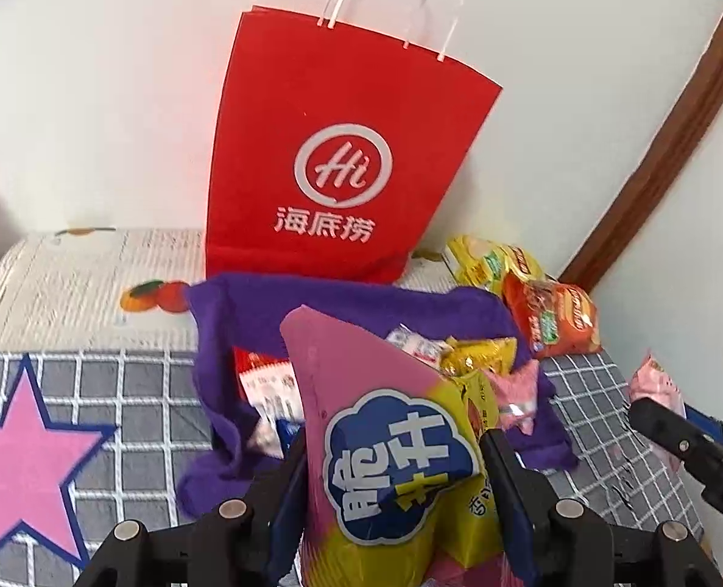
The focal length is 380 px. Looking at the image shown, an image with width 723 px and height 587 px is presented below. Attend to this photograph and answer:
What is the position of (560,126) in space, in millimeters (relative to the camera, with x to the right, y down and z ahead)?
(288, -264, 467)

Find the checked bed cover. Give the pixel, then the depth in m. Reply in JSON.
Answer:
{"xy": [102, 400], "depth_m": 0.247}

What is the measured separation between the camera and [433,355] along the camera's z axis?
347 millimetres

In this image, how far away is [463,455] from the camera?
0.251 ft

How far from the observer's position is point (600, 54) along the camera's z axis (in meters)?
0.38

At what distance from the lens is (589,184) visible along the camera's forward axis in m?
0.57

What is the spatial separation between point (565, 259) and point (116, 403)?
802 mm

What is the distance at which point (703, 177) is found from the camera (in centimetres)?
44.8

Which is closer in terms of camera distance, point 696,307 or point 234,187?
point 234,187

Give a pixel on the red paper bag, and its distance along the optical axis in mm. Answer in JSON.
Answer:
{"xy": [340, 162], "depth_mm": 312}

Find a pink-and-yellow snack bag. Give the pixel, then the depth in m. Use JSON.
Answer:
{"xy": [382, 467], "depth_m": 0.076}

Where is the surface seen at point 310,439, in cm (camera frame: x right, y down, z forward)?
(-1.3, 3.7, 8.9)

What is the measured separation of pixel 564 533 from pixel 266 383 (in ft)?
0.81

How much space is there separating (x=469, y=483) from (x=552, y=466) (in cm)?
32.8

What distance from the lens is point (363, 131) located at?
29.3cm

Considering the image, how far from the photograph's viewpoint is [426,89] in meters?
0.28

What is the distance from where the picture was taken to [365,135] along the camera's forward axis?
29.7cm

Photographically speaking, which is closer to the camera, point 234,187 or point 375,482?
point 375,482

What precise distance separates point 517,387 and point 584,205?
0.47 meters

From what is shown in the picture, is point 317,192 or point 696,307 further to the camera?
point 696,307
